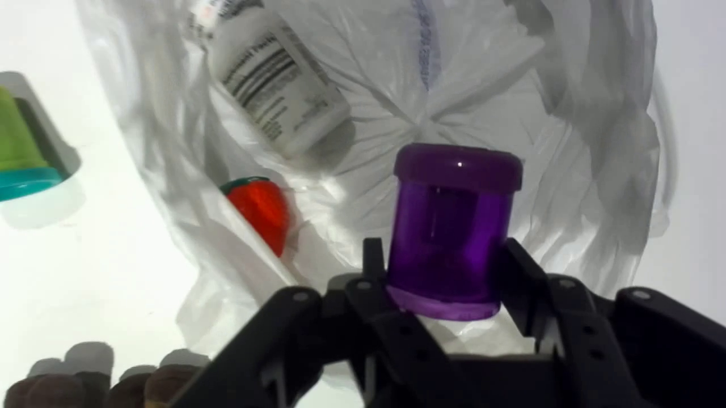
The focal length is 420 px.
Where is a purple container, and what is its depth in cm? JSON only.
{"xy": [450, 226], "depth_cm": 14.0}
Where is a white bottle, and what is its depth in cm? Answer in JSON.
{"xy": [280, 91], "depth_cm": 19.7}
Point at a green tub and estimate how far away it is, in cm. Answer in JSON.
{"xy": [19, 136], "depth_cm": 21.1}
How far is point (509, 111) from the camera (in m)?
0.246
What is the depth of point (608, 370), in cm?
8.2
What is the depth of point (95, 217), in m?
0.251
